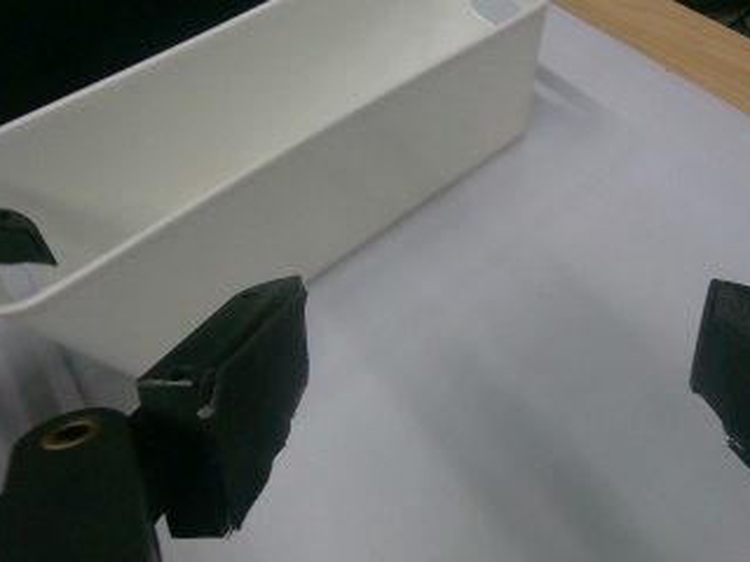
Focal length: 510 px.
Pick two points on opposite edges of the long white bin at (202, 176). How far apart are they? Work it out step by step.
True size ≈ 12.5 cm
Edge pixels: (201, 37), (312, 275)
Apparent size = √((312 - 201)² + (275 - 37)²) = 263 px
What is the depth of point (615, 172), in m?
0.308
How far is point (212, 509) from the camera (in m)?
0.067
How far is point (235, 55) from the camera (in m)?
0.256
